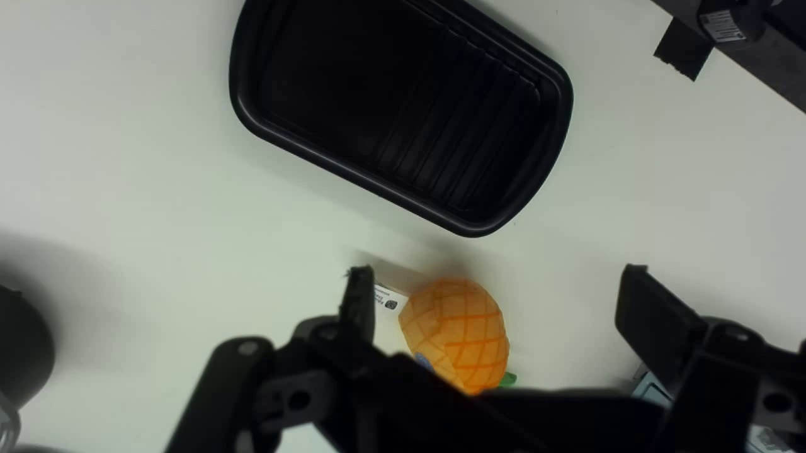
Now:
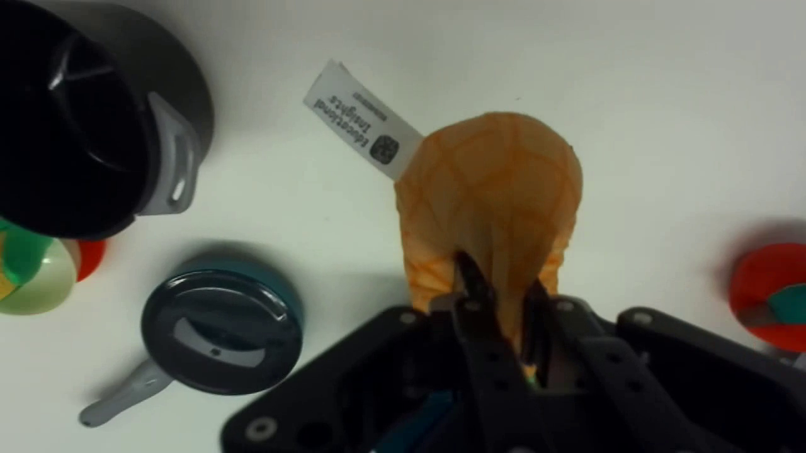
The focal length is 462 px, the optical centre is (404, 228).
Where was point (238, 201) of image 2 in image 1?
[57, 416]
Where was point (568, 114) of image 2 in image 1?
hidden
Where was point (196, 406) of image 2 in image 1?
out of view
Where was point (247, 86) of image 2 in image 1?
[88, 337]
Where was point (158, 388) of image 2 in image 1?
out of view
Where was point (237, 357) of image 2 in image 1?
out of view
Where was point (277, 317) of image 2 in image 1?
out of view
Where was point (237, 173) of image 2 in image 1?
[62, 396]
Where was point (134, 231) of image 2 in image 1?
out of view
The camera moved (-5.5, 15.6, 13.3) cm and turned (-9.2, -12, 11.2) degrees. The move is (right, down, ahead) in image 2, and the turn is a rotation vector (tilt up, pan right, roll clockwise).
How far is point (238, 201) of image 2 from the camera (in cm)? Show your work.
In image 1: (57, 416)
Lens distortion: small
With the camera's turn undone = (57, 416) rotated by (9.2, 12, -11.2) degrees = (231, 363)
Disparity in y = 363 - 201 = 162 px
Pixels from centre = 363 - 228 = 135 px
Depth = (focal length * move down - pixels from centre * move ahead) / disparity = (462 * 15.6 - 135 * 13.3) / 162 = (7207.2 - 1795.5) / 162 = 5411.7 / 162 = 33.4 cm
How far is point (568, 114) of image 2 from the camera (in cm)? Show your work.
In image 1: hidden, so can't triangulate
Depth ≈ 31.8 cm
